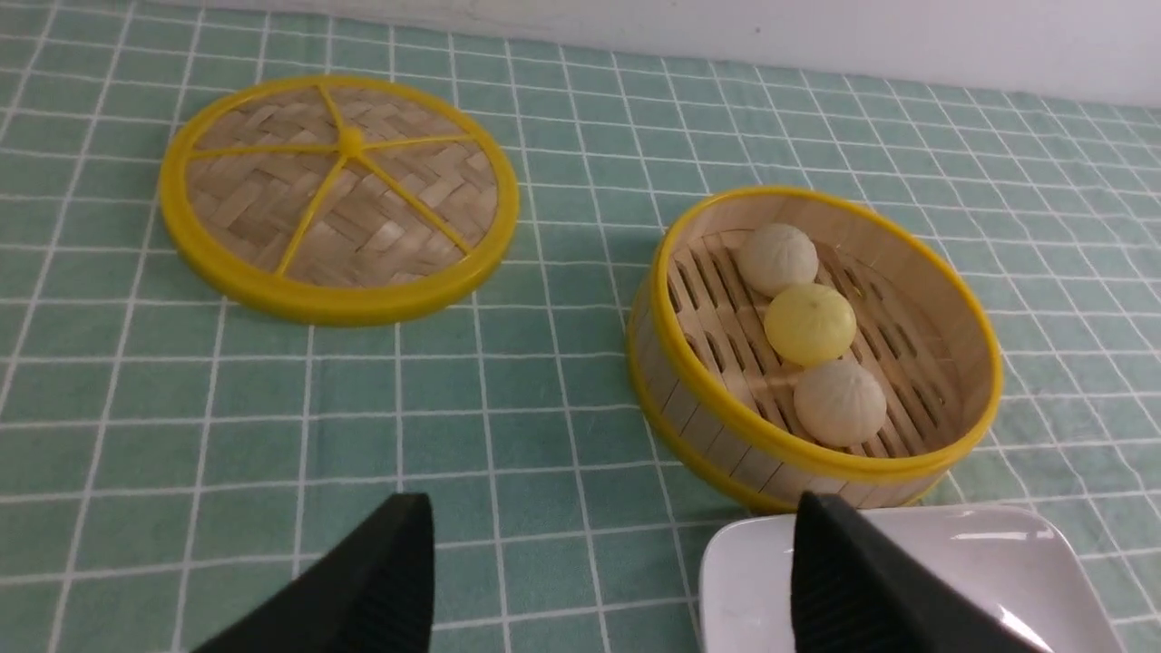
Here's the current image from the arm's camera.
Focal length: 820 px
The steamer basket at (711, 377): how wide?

about 20.0cm

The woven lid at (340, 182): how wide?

about 21.7cm

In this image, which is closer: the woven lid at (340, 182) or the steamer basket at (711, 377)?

the steamer basket

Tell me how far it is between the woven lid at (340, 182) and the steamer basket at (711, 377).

about 26.2cm

